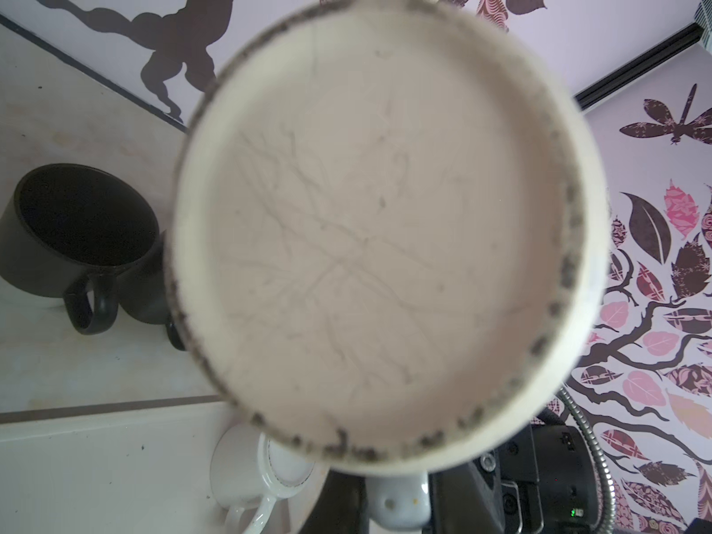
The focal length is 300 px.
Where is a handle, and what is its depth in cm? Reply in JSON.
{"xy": [92, 321], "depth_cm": 23.3}
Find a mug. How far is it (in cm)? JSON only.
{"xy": [71, 214], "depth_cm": 26.4}
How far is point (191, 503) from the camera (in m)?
0.296
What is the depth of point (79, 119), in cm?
36.0
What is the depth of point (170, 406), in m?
0.306
